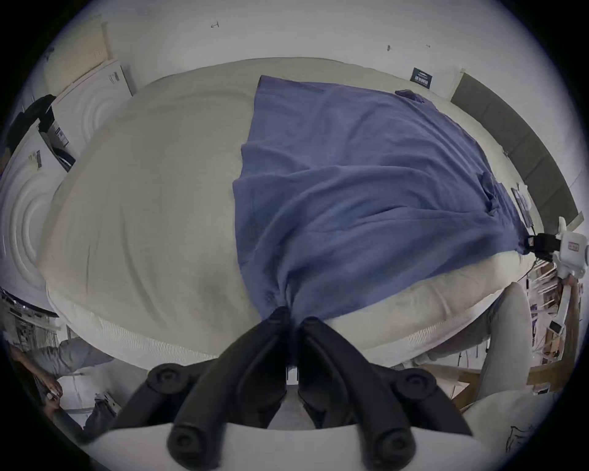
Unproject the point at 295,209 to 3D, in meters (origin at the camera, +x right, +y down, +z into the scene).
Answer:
(0.001, -0.026, 0.170)

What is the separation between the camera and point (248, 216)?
174 millimetres

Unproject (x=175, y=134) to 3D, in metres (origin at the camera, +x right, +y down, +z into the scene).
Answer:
(-0.211, -0.179, 0.224)

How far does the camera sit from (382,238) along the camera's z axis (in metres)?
0.172

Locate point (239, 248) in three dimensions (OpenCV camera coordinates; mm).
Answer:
(-56, 12, 169)

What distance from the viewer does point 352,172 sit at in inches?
7.18

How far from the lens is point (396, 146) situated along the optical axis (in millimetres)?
233

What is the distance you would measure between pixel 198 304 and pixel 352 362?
0.155 m

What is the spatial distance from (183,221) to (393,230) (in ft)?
0.767

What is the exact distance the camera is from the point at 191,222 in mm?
169

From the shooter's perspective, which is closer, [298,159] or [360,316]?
[360,316]

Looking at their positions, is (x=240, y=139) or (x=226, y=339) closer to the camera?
(x=226, y=339)

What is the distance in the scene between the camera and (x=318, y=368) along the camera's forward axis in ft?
0.215

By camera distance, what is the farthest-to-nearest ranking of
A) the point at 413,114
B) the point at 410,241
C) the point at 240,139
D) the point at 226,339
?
1. the point at 413,114
2. the point at 240,139
3. the point at 410,241
4. the point at 226,339

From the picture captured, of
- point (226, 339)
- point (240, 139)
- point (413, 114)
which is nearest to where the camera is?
point (226, 339)

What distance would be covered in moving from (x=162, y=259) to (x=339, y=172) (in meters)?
0.222

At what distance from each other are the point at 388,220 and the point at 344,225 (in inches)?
2.08

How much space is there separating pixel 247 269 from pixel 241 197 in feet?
0.247

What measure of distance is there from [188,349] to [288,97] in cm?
43.7

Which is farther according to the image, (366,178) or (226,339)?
(366,178)

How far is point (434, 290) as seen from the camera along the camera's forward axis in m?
0.175

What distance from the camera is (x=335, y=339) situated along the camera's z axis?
0.070 meters

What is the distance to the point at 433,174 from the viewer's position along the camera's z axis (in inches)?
8.49
